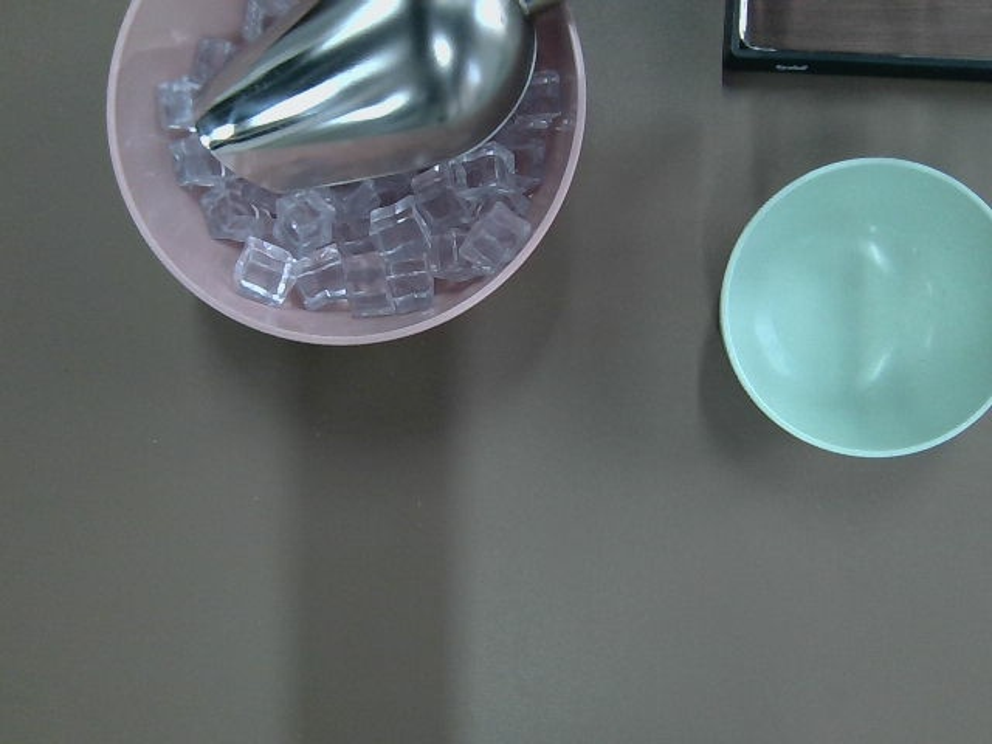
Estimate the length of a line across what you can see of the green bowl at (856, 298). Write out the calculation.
Real span ≈ 13.5 cm
Edges: (856, 160), (856, 454)
Span in the image = 454 − 160 = 294 px
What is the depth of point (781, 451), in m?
0.38
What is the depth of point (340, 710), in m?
0.39
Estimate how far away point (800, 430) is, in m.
0.33
